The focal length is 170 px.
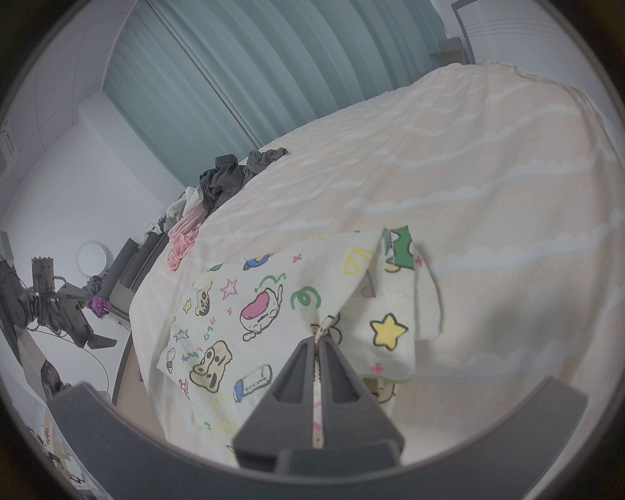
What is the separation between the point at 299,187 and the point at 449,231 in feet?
0.90

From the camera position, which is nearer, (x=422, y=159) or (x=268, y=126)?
(x=422, y=159)

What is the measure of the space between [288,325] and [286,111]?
1557mm

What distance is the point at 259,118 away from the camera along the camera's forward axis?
1.19 meters

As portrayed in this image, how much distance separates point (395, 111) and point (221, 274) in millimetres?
527

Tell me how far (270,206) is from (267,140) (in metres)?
1.42

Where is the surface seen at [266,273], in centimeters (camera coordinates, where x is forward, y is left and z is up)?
(13.1, 3.7, -1.8)

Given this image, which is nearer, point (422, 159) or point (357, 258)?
point (357, 258)

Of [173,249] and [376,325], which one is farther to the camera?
[173,249]

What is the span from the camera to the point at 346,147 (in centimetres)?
34.3

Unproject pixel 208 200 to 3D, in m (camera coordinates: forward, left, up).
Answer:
(0.613, 0.428, 0.206)

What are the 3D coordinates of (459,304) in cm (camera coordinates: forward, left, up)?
(8.9, -10.1, -3.7)

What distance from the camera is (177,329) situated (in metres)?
0.17

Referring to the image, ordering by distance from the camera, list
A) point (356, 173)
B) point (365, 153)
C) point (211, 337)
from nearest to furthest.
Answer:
point (211, 337), point (356, 173), point (365, 153)

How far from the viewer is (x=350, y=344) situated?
85 mm

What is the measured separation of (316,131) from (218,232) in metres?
0.58

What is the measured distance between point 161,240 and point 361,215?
106.75 inches

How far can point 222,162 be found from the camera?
21.30 inches

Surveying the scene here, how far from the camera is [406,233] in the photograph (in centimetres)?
10.4

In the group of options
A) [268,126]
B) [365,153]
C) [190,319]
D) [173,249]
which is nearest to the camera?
[190,319]

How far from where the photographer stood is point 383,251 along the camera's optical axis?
0.332ft

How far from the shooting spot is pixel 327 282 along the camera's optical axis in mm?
102

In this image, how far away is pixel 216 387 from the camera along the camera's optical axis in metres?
0.10
